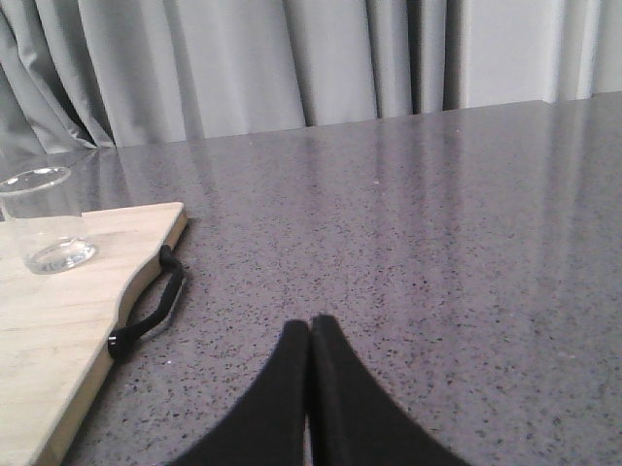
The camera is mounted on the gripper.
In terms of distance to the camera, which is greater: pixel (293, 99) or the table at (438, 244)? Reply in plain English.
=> Pixel (293, 99).
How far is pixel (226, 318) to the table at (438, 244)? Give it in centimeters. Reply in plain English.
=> Estimated: 15.8 cm.
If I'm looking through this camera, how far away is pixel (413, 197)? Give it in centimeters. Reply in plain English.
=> Looks like 42.7 cm.
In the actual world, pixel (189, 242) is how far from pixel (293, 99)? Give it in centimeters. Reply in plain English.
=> Approximately 38.9 cm.
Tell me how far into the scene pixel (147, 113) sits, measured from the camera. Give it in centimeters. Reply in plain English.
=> It's roughly 73.2 cm from the lens.
